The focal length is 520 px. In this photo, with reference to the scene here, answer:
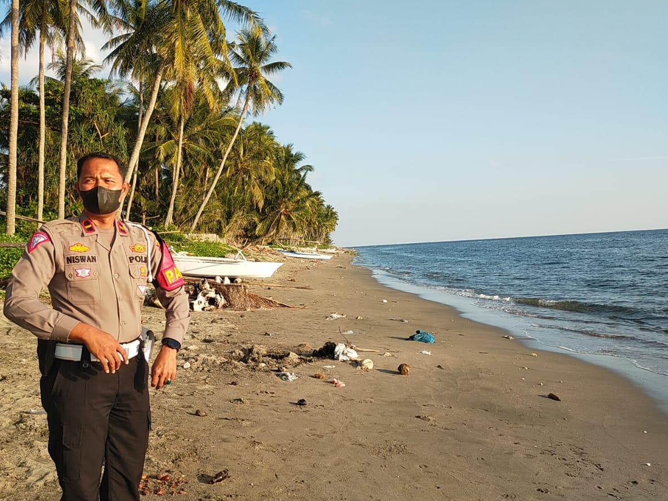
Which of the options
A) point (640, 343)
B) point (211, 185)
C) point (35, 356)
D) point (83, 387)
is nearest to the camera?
point (83, 387)

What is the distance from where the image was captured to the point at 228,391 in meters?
5.55

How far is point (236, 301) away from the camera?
12.1 m

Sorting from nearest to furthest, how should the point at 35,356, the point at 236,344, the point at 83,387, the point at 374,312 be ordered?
the point at 83,387 < the point at 35,356 < the point at 236,344 < the point at 374,312

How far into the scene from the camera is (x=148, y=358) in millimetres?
2441

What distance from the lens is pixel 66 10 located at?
696 inches

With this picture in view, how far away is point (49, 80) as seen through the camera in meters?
23.4

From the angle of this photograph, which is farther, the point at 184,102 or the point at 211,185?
the point at 211,185

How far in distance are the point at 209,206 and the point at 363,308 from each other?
22914 mm

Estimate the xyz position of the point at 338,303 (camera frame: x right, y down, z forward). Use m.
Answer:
(0.13, 1.56, 15.27)

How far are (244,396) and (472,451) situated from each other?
2.34m

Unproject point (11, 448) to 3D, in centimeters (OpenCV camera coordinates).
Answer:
(-232, 143, 369)

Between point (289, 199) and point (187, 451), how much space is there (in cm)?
4268

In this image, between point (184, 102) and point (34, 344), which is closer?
point (34, 344)

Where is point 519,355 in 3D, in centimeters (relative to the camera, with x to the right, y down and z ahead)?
(320, 181, 902)

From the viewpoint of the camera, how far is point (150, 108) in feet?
60.4

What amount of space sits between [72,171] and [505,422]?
75.0 feet

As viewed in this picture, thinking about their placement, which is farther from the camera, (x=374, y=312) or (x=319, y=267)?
(x=319, y=267)

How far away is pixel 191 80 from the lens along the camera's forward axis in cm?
1868

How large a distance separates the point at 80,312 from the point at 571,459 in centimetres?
407

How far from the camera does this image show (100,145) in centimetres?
2394

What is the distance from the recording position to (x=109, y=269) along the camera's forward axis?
2.26m

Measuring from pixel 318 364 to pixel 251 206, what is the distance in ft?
135
